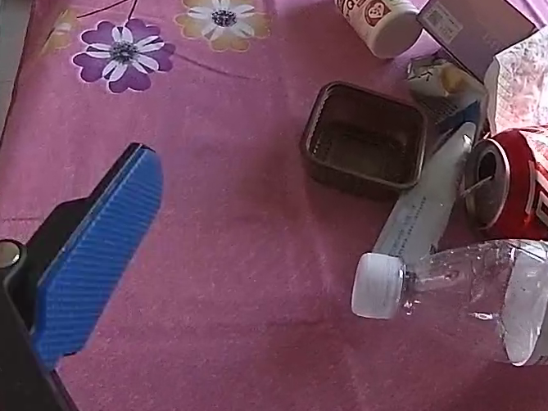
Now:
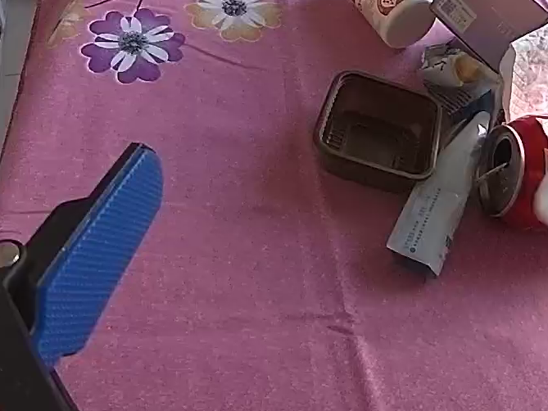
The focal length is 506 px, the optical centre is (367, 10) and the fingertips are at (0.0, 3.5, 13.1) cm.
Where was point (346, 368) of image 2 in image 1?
[331, 373]
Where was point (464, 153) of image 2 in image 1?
[449, 163]
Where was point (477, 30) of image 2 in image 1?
[463, 41]
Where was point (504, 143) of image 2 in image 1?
[488, 157]
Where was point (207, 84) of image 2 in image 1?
[196, 94]
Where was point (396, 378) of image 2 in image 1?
[380, 383]
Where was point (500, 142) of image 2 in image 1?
[484, 155]
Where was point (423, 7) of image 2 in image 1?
[410, 18]
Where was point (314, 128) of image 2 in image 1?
[301, 137]
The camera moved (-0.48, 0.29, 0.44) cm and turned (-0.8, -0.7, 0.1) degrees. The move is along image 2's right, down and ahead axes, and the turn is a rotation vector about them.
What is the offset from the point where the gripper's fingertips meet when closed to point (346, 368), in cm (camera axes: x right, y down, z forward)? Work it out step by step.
Same point in image 1: (331, 373)
Lens distortion: too large to triangulate
Depth by eye: about 18.9 cm
Right of the camera: about -0.9 cm
Down from the camera: about 16.4 cm
Offset = (right, down, depth) - fingertips = (-0.9, 16.4, 18.9) - (0.0, 3.5, 13.1) = (-0.9, 12.9, 5.8) cm
Would closing now pinch that exact spot? no
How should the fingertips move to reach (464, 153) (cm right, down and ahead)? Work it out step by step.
Same point in image 1: (449, 163)
Lens distortion: small
Corrected for the turn = (449, 163) rotated by (0.8, 0.7, -0.1) degrees = (455, 155)
Disparity in x = 455 - 464 = -9 px, too small to triangulate
Depth by eye: about 27.8 cm
Right of the camera: about 5.6 cm
Down from the camera: about 8.2 cm
Offset = (right, down, depth) - fingertips = (5.6, 8.2, 27.8) - (0.0, 3.5, 13.1) = (5.6, 4.7, 14.7) cm
Would closing now pinch that exact spot? no
